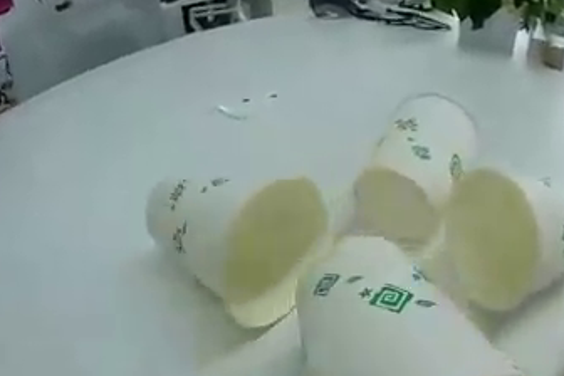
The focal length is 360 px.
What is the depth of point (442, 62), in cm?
51.5
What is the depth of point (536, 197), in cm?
14.3
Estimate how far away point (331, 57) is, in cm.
52.2
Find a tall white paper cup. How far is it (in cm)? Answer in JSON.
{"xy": [425, 150], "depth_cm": 19.2}
